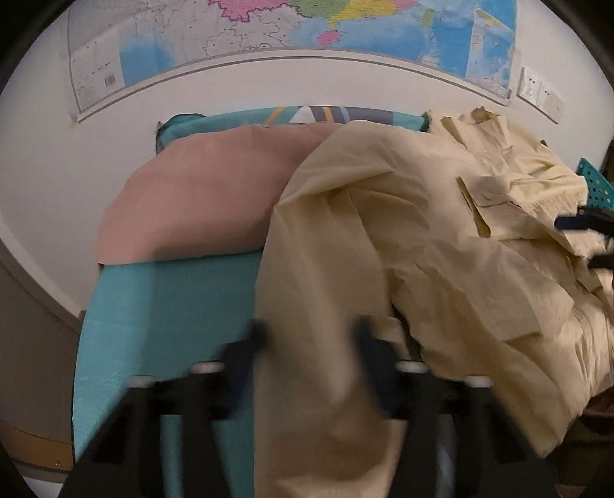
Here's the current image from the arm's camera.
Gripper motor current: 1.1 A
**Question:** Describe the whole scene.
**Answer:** A large piece of crumpled beige fabric drapes over a teal surface and hangs down in front, beside a folded pink cloth. Behind them are a striped cloth, a white wall with a colourful map, and a power outlet on the right. Blurry black gripper fingers are in the foreground.

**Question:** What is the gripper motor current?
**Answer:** The gripper motor current is 1.1 A.

**Question:** The folded pink garment seen at 200,199 is it farther from camera than the striped cloth seen at 326,114?
**Answer:** no

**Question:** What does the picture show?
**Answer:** A robot's gripper faces a teal surface with crumpled beige fabric and a folded pink cloth on it, below a map on a white wall.

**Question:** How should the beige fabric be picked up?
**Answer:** Pinch a loose fold and lift gently.

**Question:** what depth is the point at 206,199 at
Answer in a sentence.
**Answer:** The camera sees the point at 206,199 at a depth of 183 millimetres.

